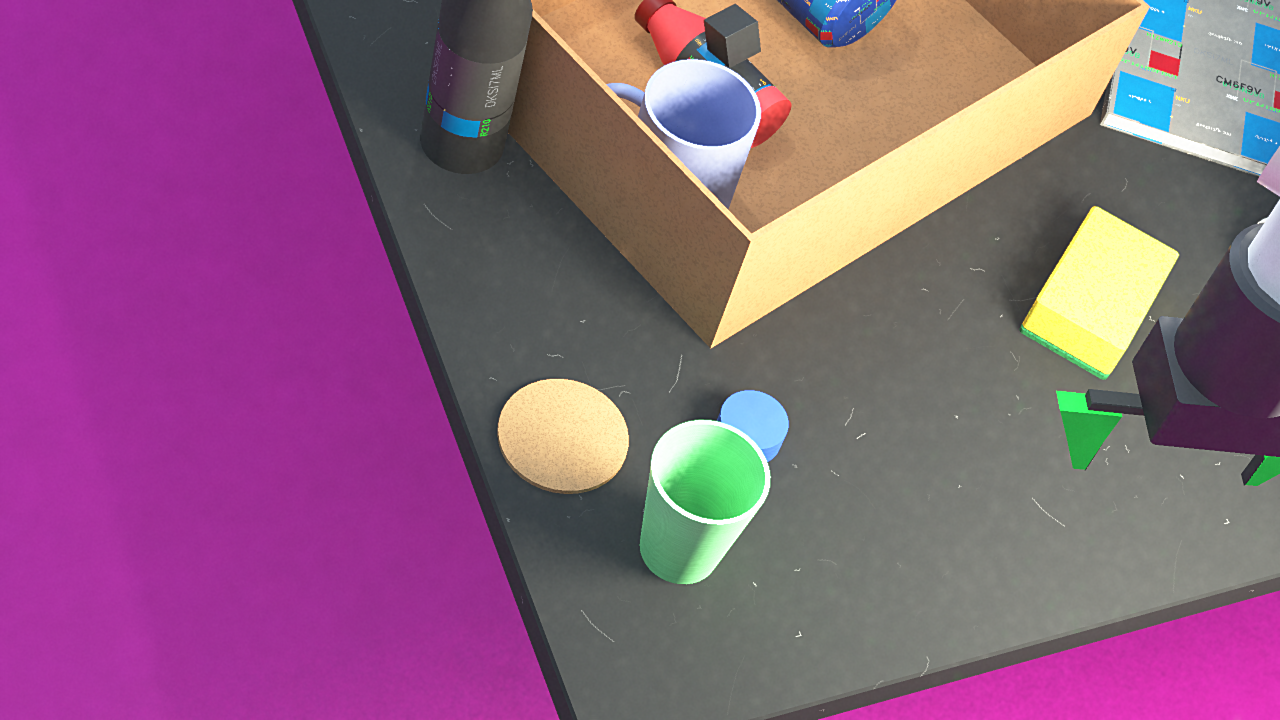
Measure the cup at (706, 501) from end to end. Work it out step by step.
Real size ~ 10.4 cm
Endpoints: (694, 582), (718, 422)
Apparent size = sqrt((718 - 694)**2 + (582 - 422)**2) = 162 px
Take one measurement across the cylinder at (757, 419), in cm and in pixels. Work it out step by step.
Real size ~ 4.5 cm
Endpoints: (729, 397), (782, 439)
Apparent size = sqrt((782 - 729)**2 + (439 - 397)**2) = 68 px
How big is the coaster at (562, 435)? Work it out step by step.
Real size ~ 8.5 cm
Endpoints: (504, 406), (621, 465)
Apparent size = sqrt((621 - 504)**2 + (465 - 406)**2) = 131 px
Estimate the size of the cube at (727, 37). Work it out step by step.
Real size ~ 4.2 cm
Endpoints: (707, 48), (757, 23)
Apparent size = sqrt((757 - 707)**2 + (48 - 23)**2) = 56 px
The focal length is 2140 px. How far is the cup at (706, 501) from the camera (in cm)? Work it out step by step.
Distance = focal length * real size / apparent size = 2140 * 10.4 / 162 = 137.4 cm
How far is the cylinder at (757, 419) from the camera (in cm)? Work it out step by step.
Distance = focal length * real size / apparent size = 2140 * 4.5 / 68 = 141.6 cm
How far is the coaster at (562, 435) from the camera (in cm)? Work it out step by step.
Distance = focal length * real size / apparent size = 2140 * 8.5 / 131 = 138.9 cm
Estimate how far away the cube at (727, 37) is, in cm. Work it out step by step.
Distance = focal length * real size / apparent size = 2140 * 4.2 / 56 = 160.5 cm
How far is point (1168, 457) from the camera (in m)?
1.474
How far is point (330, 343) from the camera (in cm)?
217.0
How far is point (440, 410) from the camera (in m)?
2.149
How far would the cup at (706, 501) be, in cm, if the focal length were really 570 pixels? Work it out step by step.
Distance = focal length * real size / apparent size = 570 * 10.4 / 162 = 36.6 cm
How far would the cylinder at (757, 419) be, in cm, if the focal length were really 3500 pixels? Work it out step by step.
Distance = focal length * real size / apparent size = 3500 * 4.5 / 68 = 231.6 cm
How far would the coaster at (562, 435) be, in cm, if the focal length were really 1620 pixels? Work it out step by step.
Distance = focal length * real size / apparent size = 1620 * 8.5 / 131 = 105.1 cm
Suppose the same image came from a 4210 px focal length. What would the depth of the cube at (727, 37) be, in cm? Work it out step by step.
Distance = focal length * real size / apparent size = 4210 * 4.2 / 56 = 315.8 cm
